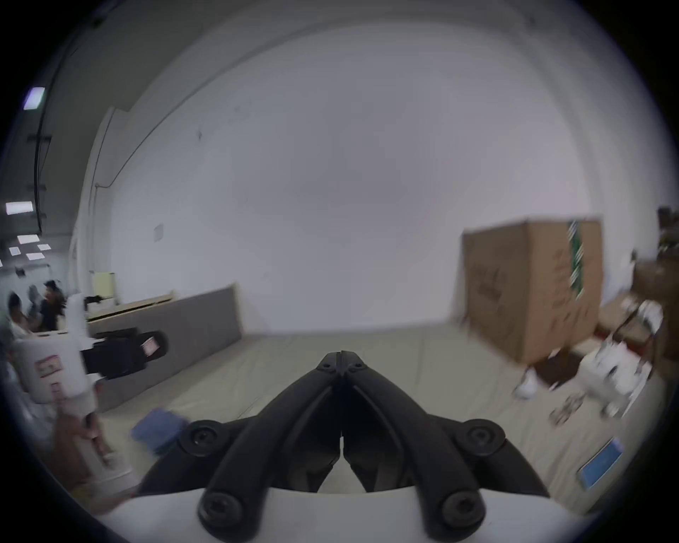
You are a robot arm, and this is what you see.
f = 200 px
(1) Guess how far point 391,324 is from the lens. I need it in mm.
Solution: About 1151 millimetres.
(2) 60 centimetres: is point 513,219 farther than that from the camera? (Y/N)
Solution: Y.
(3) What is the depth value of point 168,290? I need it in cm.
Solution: About 153.8 centimetres.
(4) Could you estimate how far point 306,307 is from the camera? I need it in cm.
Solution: About 124.8 centimetres.
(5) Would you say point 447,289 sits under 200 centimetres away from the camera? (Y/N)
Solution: Y.
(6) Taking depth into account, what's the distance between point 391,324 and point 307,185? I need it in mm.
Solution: About 1002 millimetres.
